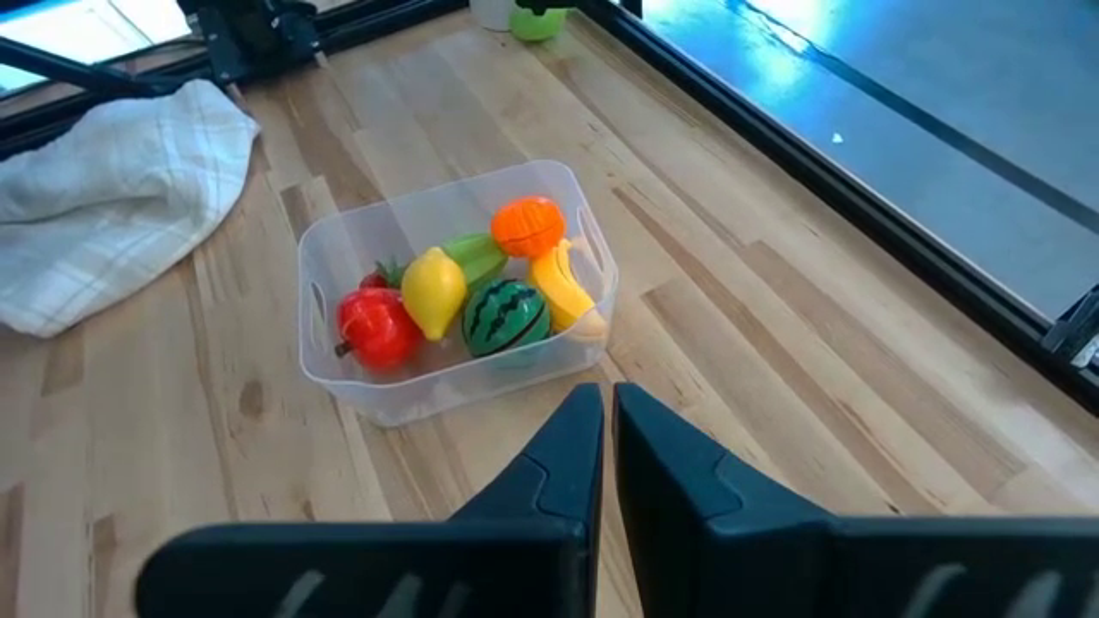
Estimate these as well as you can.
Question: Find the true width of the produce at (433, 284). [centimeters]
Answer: 4.6

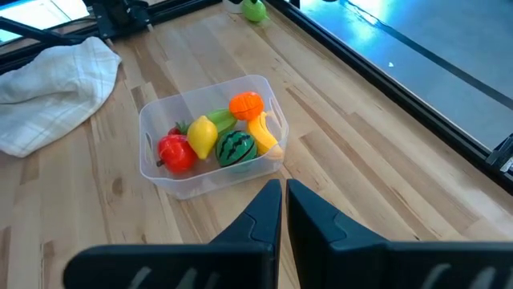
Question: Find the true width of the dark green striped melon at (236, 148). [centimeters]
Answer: 5.6

